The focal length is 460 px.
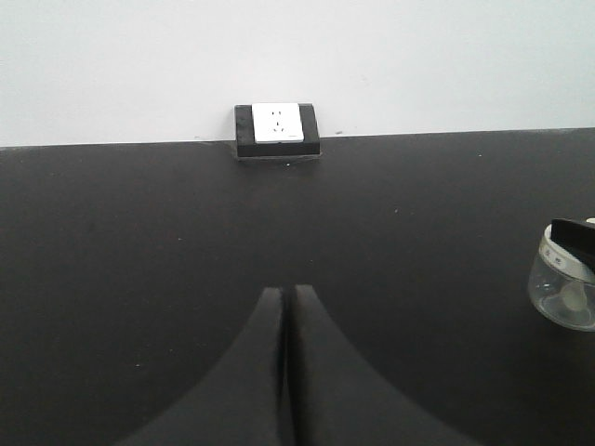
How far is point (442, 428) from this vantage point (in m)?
0.060

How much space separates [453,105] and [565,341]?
0.586 metres

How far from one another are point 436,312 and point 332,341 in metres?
0.400

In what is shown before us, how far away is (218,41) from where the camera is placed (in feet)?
2.590

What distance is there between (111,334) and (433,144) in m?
0.665

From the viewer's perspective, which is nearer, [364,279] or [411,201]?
[364,279]

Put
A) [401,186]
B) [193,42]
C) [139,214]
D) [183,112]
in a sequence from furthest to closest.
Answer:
[183,112], [193,42], [401,186], [139,214]

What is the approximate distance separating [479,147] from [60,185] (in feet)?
2.370

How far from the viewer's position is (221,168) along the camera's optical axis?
2.482 feet

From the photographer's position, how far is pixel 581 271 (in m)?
0.401

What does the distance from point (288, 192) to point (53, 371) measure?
15.37 inches

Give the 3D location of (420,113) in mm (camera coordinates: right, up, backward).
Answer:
(263, 174, -909)

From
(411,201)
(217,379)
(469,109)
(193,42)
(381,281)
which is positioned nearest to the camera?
(217,379)

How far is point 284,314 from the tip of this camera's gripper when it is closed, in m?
0.021

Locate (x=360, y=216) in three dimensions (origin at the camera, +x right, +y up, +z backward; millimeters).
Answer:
(100, -19, -627)

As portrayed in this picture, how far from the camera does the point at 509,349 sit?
1.356 ft

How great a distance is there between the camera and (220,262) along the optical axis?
1.724ft

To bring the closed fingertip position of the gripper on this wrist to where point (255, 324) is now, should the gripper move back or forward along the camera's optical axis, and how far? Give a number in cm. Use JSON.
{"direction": "back", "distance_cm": 2.5}

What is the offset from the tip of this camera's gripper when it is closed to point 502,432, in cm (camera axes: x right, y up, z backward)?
(15.8, -14.0, -22.0)

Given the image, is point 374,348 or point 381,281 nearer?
point 374,348

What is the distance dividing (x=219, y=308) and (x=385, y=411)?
40.5cm

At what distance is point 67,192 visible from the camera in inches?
26.55

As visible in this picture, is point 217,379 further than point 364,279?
No

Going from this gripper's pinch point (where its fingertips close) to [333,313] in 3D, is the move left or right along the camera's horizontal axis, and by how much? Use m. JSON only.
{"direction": "right", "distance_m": 0.045}

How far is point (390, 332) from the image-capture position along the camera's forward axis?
430 mm

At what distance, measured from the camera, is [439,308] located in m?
0.462

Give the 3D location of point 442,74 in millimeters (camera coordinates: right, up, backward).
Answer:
(295, 242, -876)
